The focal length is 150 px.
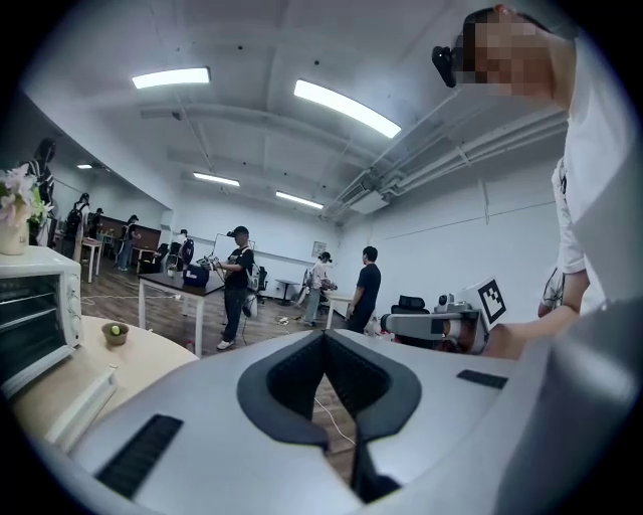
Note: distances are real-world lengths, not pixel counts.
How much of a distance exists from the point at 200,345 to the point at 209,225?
402.7cm

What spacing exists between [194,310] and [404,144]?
14.941 feet

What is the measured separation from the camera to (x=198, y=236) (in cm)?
383.0

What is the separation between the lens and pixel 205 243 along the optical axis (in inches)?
154.33

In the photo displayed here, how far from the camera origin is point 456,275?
5.205 ft

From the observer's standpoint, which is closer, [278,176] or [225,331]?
[225,331]

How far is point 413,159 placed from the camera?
2.08m

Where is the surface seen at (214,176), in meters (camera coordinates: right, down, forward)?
(-2.466, -1.861, 2.853)

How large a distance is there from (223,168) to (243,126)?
1533 mm

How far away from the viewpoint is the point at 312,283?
3112mm

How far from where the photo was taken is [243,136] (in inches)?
93.15

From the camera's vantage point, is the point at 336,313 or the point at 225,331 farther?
the point at 336,313

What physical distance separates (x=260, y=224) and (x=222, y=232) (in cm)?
120.1

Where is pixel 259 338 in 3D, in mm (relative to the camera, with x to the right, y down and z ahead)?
(-939, 1248, 2070)

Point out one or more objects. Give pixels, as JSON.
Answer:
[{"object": "wire rack", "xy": [30, 312]}]

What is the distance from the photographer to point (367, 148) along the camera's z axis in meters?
2.22

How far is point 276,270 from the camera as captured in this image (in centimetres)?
467.7

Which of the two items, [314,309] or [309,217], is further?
[309,217]
